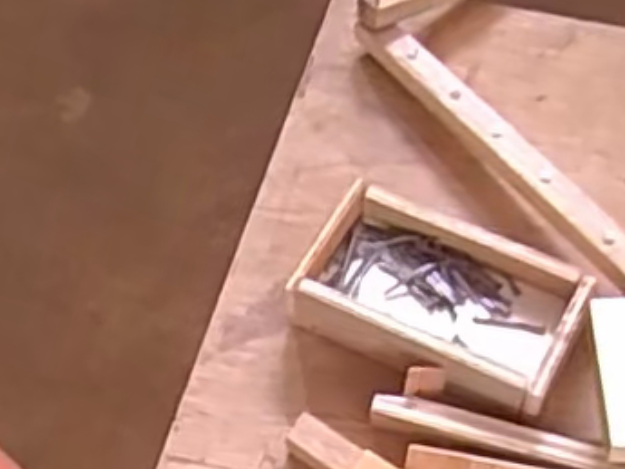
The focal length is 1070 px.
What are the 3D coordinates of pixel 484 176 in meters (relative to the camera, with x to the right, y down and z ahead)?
(0.100, -0.034, 0.616)

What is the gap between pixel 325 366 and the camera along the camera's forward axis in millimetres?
561

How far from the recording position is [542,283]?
1.811 ft

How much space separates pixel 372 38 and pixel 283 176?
0.354 ft

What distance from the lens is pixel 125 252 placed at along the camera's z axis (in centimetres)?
144.6

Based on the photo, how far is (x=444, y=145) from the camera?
2.086 feet

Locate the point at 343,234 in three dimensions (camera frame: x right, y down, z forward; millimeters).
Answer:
(17, 0, 571)

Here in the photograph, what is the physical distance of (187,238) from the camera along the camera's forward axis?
145.6 cm

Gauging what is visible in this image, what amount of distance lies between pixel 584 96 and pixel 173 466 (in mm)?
338

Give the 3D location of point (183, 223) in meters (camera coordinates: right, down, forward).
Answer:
(-0.170, -0.013, 1.472)

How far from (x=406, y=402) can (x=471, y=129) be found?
6.95 inches

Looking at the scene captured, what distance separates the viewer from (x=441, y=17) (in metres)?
0.693

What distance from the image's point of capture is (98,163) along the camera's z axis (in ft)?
5.055

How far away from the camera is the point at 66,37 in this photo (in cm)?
168.6

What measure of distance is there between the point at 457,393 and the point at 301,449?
0.082m

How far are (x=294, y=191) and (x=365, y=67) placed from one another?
101mm

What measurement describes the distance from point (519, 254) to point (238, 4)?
1.217m

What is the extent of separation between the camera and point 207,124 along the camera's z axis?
1.583 meters
